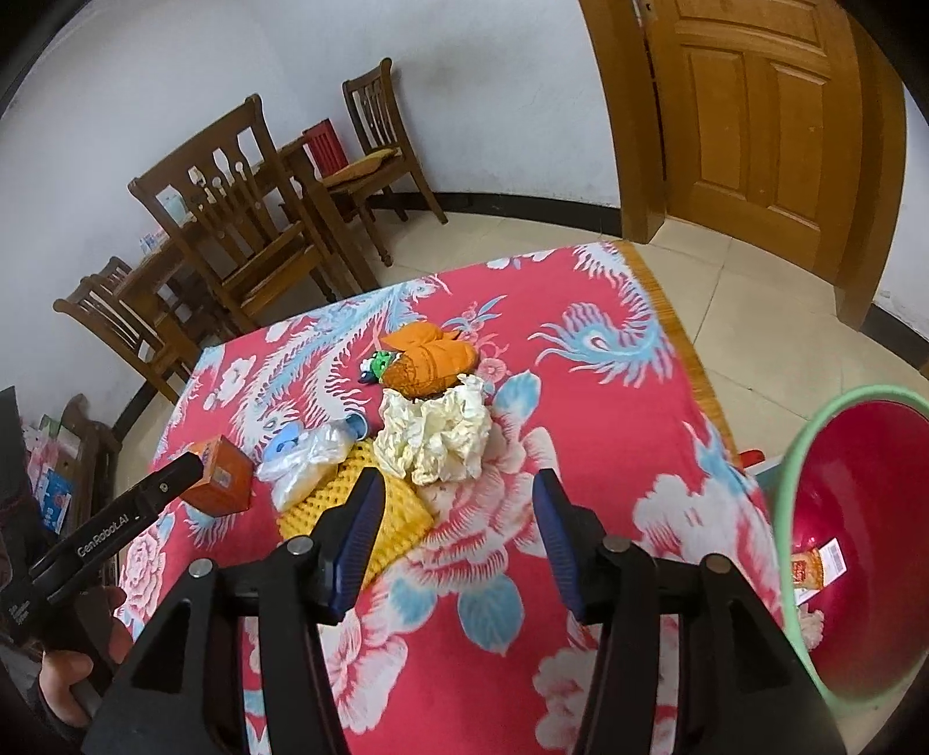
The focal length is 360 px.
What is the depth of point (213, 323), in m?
1.132
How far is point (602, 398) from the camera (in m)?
0.200
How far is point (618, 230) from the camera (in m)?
1.190
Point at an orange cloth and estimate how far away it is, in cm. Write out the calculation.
Pixel: (433, 358)
Endpoints: (394, 360), (480, 357)
Size in the image = √((480 - 394)² + (360 - 357)²) = 86 px
Real size ≈ 5.7 cm
Depth = focal length × real size / size in the image = 360 × 5.7 / 86 = 23.9 cm
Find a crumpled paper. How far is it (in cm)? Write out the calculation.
Pixel: (436, 436)
Endpoints: (426, 400), (442, 482)
Size in the image = √((442 - 426)² + (482 - 400)²) = 84 px
Real size ≈ 4.4 cm
Depth = focal length × real size / size in the image = 360 × 4.4 / 84 = 18.9 cm
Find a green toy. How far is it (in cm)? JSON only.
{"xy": [381, 363], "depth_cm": 25.6}
